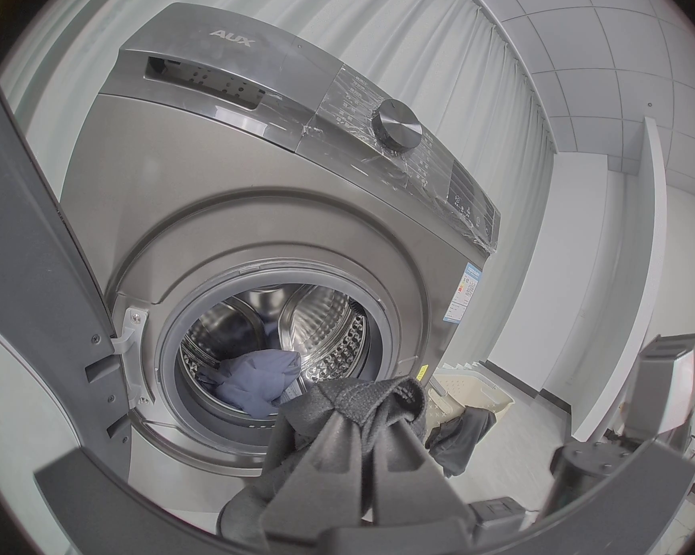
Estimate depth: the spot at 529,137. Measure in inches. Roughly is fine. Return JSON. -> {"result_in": 47}
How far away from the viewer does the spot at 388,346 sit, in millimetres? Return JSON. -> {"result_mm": 297}
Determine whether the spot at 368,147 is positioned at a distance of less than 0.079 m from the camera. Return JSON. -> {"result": false}
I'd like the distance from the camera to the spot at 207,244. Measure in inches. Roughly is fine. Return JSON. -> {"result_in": 7}
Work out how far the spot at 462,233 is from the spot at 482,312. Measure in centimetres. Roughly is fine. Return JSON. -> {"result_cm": 167}
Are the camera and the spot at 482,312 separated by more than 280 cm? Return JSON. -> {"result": false}
